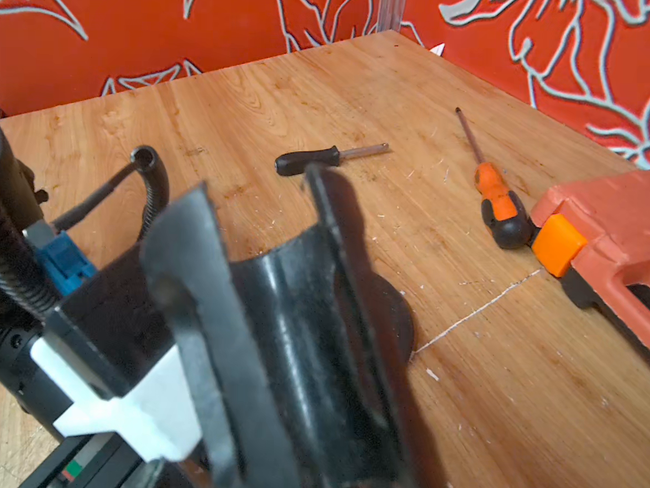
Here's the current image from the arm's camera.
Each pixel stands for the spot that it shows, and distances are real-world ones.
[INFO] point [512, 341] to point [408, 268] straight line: 96 mm.
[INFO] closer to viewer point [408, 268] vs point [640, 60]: Point [408, 268].
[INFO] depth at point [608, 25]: 505 mm.
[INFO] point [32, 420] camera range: 231 mm.
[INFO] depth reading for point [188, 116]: 534 mm.
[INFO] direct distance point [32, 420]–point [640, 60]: 688 mm.
